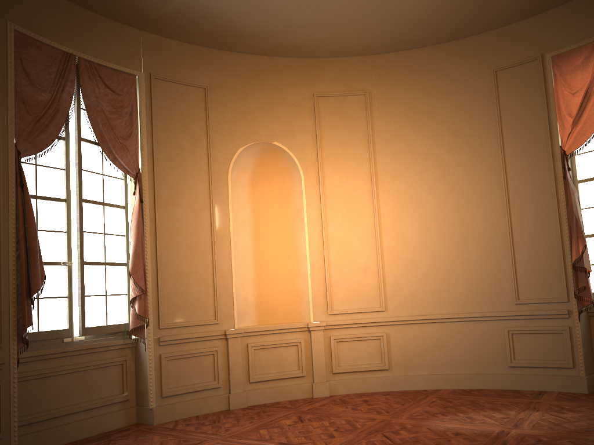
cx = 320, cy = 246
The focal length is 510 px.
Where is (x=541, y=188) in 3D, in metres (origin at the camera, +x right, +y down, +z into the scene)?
(2.50, -0.65, 5.82)

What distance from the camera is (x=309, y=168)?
21.2 ft

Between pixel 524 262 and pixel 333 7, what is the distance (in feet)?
11.6

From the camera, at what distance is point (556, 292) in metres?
5.69

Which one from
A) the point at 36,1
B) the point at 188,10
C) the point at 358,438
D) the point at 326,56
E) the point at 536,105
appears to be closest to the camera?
the point at 358,438

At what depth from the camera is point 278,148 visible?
6.47 m

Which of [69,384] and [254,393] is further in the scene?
[254,393]

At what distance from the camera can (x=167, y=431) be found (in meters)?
4.98

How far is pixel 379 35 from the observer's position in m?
6.17

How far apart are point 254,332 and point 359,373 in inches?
54.7

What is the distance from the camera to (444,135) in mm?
6377

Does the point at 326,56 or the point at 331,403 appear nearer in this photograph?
the point at 331,403

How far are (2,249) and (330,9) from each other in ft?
13.0

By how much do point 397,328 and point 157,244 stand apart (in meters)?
3.00

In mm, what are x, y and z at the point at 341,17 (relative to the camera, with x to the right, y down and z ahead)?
(228, -2539, 5693)

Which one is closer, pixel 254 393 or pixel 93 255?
pixel 93 255

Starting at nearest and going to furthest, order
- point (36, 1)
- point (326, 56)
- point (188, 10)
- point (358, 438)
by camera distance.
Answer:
point (358, 438) < point (36, 1) < point (188, 10) < point (326, 56)

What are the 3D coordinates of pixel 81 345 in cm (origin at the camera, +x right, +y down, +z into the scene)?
(-232, 96, 498)

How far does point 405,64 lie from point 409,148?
110 cm

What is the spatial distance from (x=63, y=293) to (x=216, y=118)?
262 centimetres

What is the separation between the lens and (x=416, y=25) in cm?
598

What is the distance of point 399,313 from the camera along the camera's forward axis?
634 centimetres

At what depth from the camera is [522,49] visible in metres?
6.00
